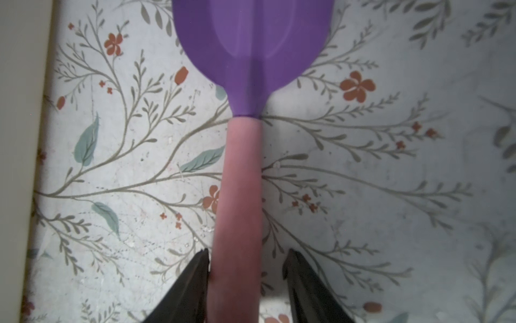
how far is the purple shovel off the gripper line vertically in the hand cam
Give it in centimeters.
9.6 centimetres up relative to the gripper axis.

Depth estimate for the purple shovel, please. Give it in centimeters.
Roughly 9.2 centimetres from the viewpoint.

